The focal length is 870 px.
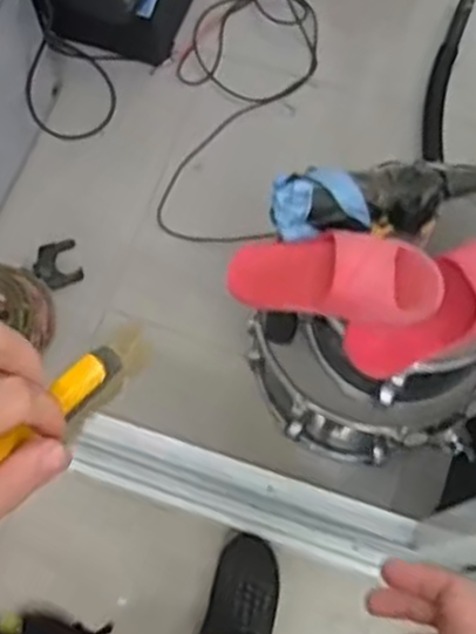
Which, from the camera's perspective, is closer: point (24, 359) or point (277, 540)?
point (24, 359)

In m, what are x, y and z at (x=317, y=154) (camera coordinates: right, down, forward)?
(0.161, -0.332, 1.757)

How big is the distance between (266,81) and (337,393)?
2.614 feet

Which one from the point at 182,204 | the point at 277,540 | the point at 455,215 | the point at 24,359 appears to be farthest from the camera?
the point at 182,204

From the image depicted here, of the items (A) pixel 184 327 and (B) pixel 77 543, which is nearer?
(B) pixel 77 543

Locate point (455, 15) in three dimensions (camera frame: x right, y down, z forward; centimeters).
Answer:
(46.5, -64.4, 183.1)

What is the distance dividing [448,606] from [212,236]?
1286 mm

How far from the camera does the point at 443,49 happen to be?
5.892ft

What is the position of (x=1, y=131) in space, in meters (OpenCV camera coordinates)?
(-0.442, -0.346, 1.585)

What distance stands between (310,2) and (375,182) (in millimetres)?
909

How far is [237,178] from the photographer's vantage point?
5.741ft

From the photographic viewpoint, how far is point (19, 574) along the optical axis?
1430 millimetres

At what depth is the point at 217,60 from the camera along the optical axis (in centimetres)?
179.9

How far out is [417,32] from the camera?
181.1 centimetres

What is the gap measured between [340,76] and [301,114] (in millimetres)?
121

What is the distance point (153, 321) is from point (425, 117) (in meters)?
0.688

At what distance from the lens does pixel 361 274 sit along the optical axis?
99.1 cm

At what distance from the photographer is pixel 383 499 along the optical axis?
1500 mm

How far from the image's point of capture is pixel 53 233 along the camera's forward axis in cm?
169.8

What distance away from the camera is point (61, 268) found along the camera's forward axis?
1664 millimetres

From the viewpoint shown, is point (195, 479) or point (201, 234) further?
point (201, 234)

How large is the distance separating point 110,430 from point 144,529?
0.562 feet

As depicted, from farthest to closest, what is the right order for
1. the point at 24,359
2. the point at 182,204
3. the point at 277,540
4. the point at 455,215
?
the point at 182,204 → the point at 277,540 → the point at 455,215 → the point at 24,359
